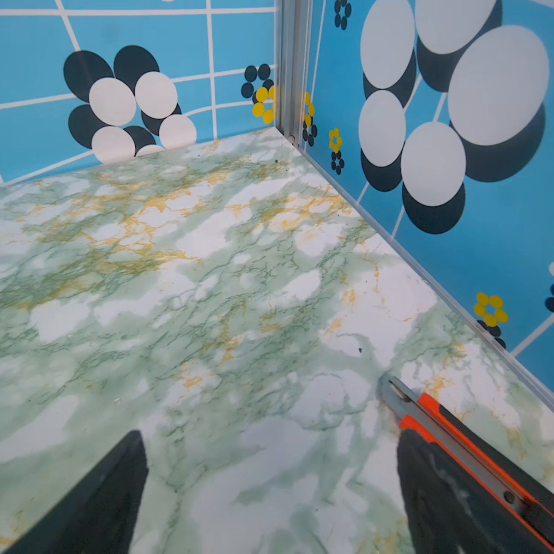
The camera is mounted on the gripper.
Q1. Would you say the orange box cutter at pixel column 475, row 446 is less than 8.7 cm from the gripper's fingertips?
A1. No.

